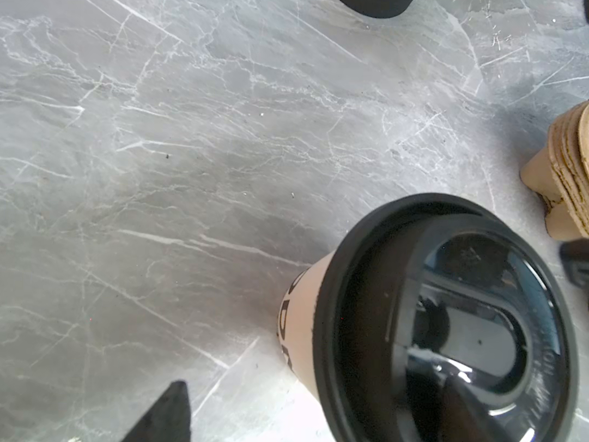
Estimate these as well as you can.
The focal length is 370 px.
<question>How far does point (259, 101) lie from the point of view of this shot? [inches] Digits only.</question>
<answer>9.2</answer>
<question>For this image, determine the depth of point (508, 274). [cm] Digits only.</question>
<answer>11.3</answer>
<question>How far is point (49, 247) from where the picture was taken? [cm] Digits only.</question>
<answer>18.8</answer>
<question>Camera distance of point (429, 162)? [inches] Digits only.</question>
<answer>10.3</answer>
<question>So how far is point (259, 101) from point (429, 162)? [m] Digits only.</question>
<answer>0.130</answer>
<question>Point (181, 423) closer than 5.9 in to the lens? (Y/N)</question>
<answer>Y</answer>
